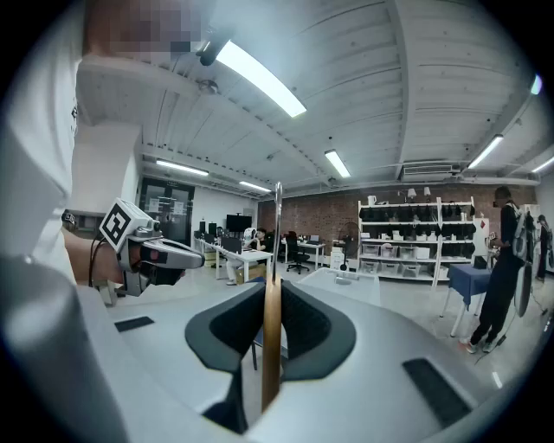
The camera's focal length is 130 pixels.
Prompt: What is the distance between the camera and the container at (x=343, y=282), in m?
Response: 0.862 m.

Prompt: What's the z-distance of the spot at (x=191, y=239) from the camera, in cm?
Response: 422.1 cm.

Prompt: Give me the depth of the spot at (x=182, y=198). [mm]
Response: 4021 mm.

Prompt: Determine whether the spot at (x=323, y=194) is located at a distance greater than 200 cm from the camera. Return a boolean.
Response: True

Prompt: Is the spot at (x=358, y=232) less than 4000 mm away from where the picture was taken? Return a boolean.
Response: True

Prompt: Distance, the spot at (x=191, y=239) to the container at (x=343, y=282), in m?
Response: 4.934 m.

